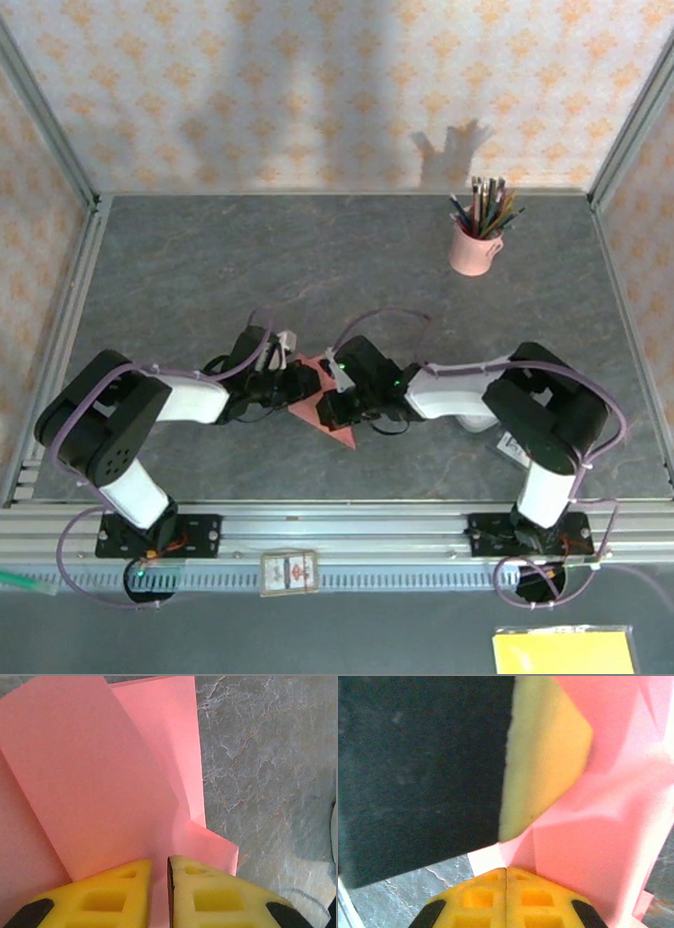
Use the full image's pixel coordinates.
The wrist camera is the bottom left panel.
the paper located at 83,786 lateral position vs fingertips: left: 1.9 centimeters
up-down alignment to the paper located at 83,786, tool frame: up: 3.5 centimeters
